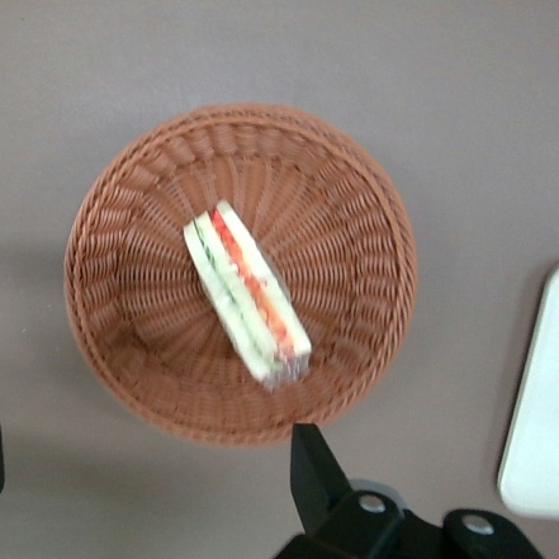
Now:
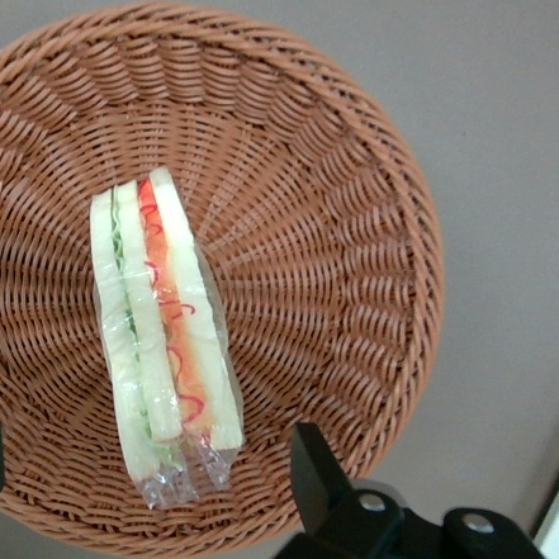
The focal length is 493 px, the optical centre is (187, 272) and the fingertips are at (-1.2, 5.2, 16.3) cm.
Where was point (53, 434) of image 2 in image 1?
[184, 385]
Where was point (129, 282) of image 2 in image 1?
[224, 275]
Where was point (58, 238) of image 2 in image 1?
[164, 258]
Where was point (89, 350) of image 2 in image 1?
[197, 325]
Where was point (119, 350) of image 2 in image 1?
[230, 314]
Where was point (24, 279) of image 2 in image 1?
[147, 289]
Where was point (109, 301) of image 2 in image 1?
[215, 288]
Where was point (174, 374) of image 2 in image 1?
[265, 320]
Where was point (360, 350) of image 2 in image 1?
[371, 287]
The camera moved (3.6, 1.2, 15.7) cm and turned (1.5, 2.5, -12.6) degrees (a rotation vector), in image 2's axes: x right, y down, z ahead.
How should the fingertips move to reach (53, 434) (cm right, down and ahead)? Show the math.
In image 1: (184, 385)
Lens distortion: small
Corrected for the turn = (184, 385) rotated by (-1.5, -2.5, 12.6) degrees = (136, 393)
Parallax in x = 136 - 53 = 83 px
Pixels from centre = 136 - 187 = -51 px
Depth = (focal length * move right - pixels from centre * move ahead) / parallax = (493 * 3.6 - (-51) * 15.7) / 83 = (1774.8 - (-800.7)) / 83 = 2575.5 / 83 = 31.0 cm
Right of the camera = (x - centre x) * depth / focal length = (53 - 187) * 31.0 / 493 = -8.4 cm
Down from the camera = (y - centre y) * depth / focal length = (434 - 272) * 31.0 / 493 = 10.2 cm
From the fingertips = (right, down, depth) - fingertips = (-8.4, 10.2, 31.0) - (-1.2, 5.2, 16.3) = (-7.2, 5.0, 14.7) cm
Would the fingertips close on that exact spot? no
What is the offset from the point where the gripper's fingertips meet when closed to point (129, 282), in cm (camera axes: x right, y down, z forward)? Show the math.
In image 1: (224, 275)
Lens distortion: small
Corrected for the turn = (224, 275) rotated by (-1.5, -2.5, 12.6) degrees = (200, 293)
Parallax in x = 200 - 129 = 71 px
Pixels from centre = 200 - 187 = 13 px
Depth = (focal length * move right - pixels from centre * move ahead) / parallax = (493 * 3.6 - 13 * 15.7) / 71 = (1774.8 - 204.1) / 71 = 1570.7 / 71 = 22.1 cm
Right of the camera = (x - centre x) * depth / focal length = (129 - 187) * 22.1 / 493 = -2.6 cm
Down from the camera = (y - centre y) * depth / focal length = (282 - 272) * 22.1 / 493 = 0.4 cm
From the fingertips = (right, down, depth) - fingertips = (-2.6, 0.4, 22.1) - (-1.2, 5.2, 16.3) = (-1.4, -4.8, 5.8) cm
Would the fingertips close on that exact spot? no
